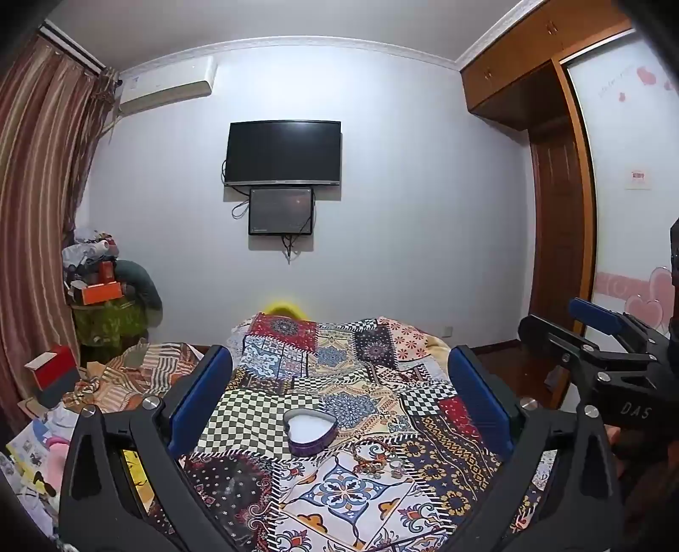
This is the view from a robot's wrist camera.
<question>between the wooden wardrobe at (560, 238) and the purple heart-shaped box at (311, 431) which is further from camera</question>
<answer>The wooden wardrobe</answer>
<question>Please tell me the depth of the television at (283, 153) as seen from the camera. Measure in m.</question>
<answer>Approx. 1.462 metres</answer>
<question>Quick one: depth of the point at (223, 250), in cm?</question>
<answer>Approx. 156.1 centimetres</answer>
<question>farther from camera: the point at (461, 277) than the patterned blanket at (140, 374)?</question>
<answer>Yep</answer>
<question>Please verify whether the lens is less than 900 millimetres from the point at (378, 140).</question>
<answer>Nope</answer>
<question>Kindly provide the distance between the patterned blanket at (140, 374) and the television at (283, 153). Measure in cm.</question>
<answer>Approx. 143.0 centimetres</answer>
